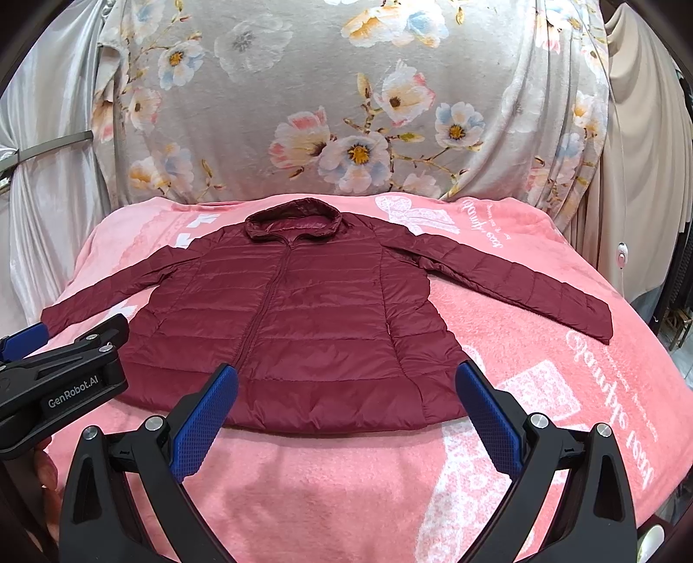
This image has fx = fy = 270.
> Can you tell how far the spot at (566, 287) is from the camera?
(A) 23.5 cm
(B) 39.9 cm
(B)
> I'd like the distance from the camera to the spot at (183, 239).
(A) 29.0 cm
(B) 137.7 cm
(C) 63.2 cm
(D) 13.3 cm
(C)
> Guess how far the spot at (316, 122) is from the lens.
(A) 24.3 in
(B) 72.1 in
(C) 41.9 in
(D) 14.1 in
(A)
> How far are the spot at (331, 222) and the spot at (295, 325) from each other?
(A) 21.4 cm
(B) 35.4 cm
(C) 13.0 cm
(B)
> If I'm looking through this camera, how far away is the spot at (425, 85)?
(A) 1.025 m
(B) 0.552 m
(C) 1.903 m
(B)
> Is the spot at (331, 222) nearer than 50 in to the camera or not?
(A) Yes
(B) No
(A)
